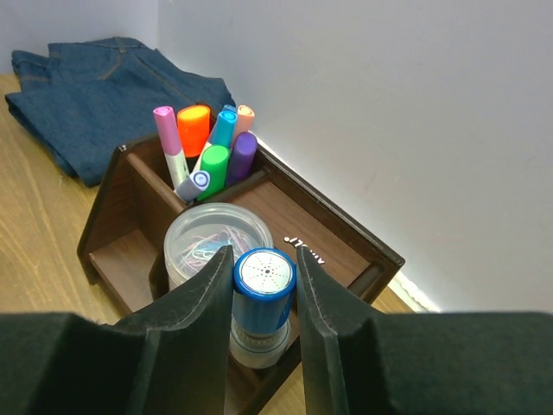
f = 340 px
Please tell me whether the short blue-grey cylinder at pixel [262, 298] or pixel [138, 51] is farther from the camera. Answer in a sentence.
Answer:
Comparing the short blue-grey cylinder at pixel [262, 298] with pixel [138, 51], the object at greater depth is pixel [138, 51].
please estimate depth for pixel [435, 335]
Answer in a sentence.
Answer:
In camera coordinates, pixel [435, 335] has a depth of 32 millimeters.
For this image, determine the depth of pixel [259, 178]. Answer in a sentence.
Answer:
The range from the camera to pixel [259, 178] is 236 millimeters.
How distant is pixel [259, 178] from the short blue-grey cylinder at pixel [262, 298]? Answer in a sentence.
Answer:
In the real scene, the short blue-grey cylinder at pixel [262, 298] and pixel [259, 178] are separated by 126 millimeters, point to point.
